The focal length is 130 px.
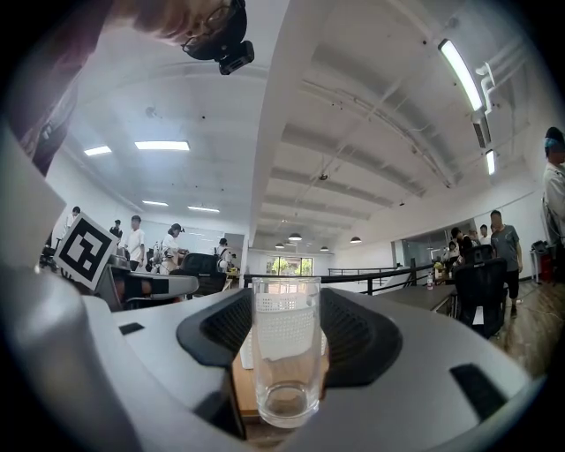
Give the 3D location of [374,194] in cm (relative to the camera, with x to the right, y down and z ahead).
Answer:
(323.4, -120.5, 441.0)

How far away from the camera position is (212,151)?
2815 mm

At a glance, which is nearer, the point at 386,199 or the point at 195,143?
the point at 195,143

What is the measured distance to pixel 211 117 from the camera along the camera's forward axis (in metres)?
1.961

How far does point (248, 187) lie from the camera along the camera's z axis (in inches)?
172.49

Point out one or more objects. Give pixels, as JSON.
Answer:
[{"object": "glass cup", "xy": [287, 350]}]

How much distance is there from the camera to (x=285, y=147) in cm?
284.3

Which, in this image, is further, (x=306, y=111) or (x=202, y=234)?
(x=202, y=234)

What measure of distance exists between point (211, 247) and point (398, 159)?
6819 mm

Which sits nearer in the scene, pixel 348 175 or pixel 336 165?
pixel 336 165

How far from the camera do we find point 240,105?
1.810 metres

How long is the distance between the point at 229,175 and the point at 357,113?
3593mm

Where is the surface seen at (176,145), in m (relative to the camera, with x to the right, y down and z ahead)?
(-1.828, -1.345, 1.622)

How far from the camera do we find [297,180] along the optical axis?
383.4 centimetres

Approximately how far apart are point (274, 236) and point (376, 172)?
518.9 cm

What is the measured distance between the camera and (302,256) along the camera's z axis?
6620 millimetres

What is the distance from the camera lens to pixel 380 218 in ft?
17.612

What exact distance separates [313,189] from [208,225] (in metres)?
4.393
